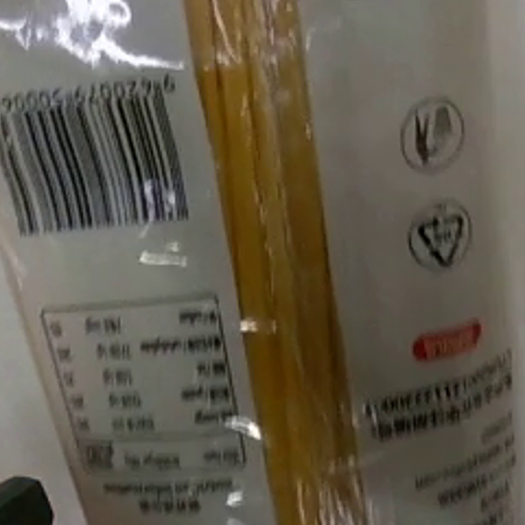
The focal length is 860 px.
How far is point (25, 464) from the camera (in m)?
0.170
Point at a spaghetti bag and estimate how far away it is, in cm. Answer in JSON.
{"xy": [222, 77], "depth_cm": 11.3}
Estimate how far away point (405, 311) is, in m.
0.130
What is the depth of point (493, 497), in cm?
15.1
